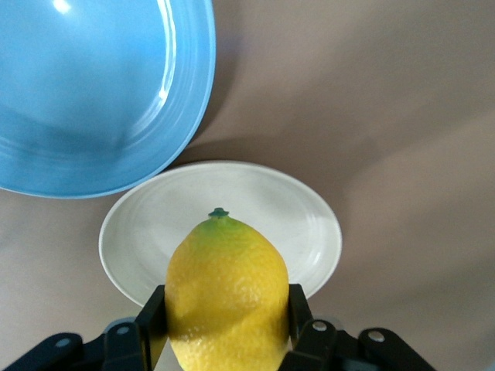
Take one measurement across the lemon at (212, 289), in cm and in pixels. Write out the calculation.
Actual span ~ 5.4 cm
Edge pixels: (165, 289), (288, 289)
Apparent span = 288 - 165 = 123 px
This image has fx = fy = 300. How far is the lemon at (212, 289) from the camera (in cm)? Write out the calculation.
Distance = focal length * actual span / apparent span = 300 * 5.4 / 123 = 13.2 cm
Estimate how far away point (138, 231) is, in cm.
25.0
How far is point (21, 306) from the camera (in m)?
0.318
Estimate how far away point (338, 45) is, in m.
0.183
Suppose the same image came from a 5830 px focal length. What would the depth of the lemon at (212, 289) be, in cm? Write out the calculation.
Distance = focal length * actual span / apparent span = 5830 * 5.4 / 123 = 256.0 cm
